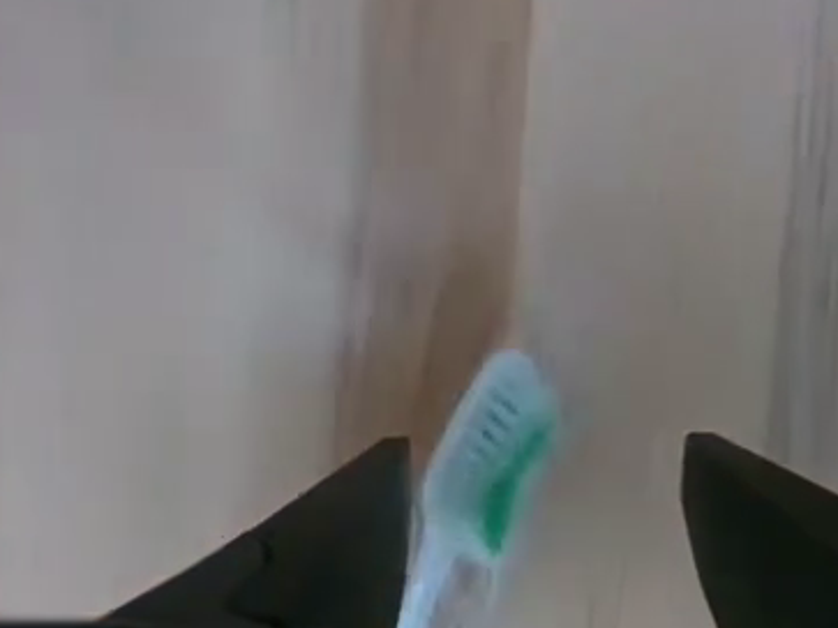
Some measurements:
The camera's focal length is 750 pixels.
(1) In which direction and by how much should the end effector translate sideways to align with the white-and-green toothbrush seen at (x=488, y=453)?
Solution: 0.010 m to the left
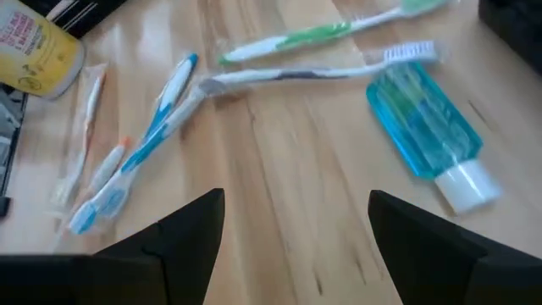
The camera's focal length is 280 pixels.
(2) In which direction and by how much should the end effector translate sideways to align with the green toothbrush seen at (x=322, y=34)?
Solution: 0.031 m to the right
